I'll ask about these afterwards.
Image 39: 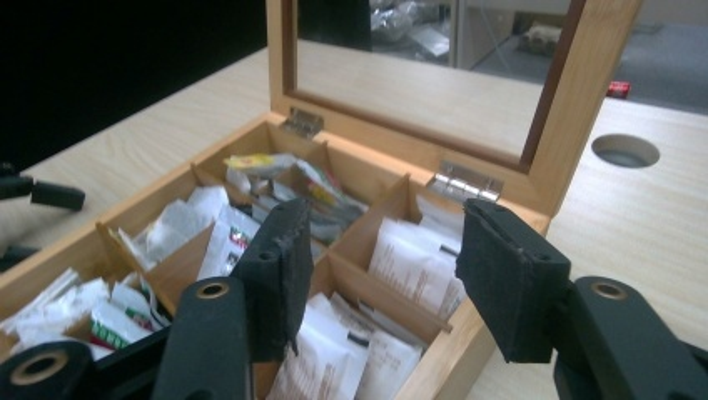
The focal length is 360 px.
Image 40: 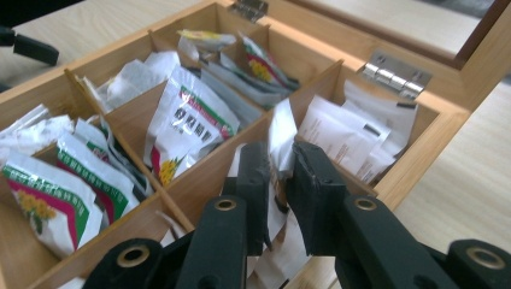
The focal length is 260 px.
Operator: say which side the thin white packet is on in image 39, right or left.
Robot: left
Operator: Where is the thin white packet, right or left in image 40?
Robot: right
